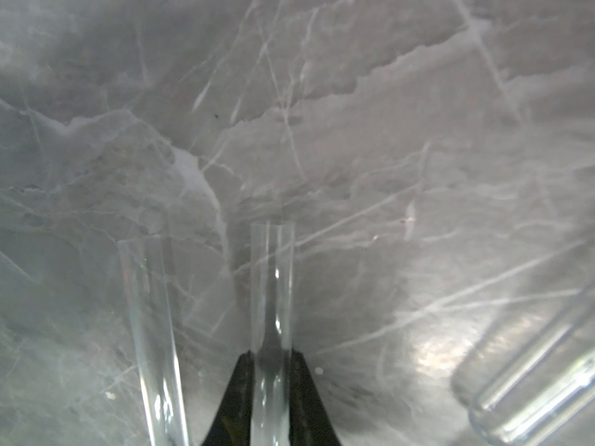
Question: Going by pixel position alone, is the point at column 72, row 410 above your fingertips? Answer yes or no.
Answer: No.

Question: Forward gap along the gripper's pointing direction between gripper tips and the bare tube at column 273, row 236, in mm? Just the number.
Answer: 17

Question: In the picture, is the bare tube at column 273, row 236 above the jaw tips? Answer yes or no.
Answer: Yes.

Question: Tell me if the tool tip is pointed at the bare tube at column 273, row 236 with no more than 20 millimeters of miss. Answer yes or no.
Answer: No.

